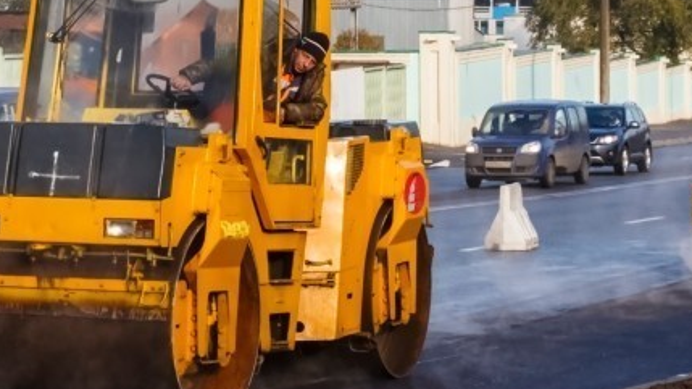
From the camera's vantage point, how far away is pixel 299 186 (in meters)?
11.3

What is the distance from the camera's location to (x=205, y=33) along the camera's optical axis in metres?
10.9

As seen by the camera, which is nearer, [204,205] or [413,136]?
[204,205]

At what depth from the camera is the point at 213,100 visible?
10.7 meters

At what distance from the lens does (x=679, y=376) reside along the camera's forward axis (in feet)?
41.5

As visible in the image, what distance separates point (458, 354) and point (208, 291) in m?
4.53

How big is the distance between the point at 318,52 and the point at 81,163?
1685 millimetres

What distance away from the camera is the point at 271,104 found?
36.0 ft

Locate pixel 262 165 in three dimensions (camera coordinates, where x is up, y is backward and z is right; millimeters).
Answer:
(158, -10773, -456)

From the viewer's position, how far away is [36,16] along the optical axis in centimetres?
1119

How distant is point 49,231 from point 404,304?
11.0ft

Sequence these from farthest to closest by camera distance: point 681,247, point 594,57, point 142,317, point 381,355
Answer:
point 594,57, point 681,247, point 381,355, point 142,317

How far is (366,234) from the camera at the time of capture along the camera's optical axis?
12.0 m

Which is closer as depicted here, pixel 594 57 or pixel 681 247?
pixel 681 247

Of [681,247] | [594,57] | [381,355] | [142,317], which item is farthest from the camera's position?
[594,57]

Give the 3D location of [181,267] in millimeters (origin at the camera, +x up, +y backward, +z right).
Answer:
(-364, -9954, -826)

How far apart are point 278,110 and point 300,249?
84cm

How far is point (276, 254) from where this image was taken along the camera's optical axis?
36.4 feet

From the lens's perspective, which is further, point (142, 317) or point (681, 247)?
point (681, 247)

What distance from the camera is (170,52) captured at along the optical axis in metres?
10.9

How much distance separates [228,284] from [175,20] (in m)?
1.57

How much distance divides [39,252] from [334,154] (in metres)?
2.24

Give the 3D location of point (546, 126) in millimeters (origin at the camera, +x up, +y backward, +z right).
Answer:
(1345, -39339, 3970)
